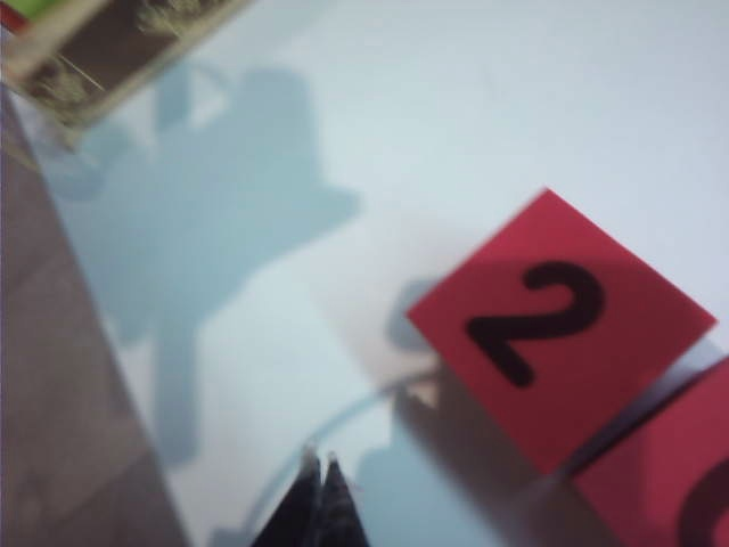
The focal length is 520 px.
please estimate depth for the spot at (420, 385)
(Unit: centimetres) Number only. 17.6
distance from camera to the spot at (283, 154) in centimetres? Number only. 23.1
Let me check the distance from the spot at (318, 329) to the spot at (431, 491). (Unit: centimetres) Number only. 6.9
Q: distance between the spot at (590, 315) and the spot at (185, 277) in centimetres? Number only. 16.8
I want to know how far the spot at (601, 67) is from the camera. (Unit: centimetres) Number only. 19.6
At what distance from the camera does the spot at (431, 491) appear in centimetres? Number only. 16.3
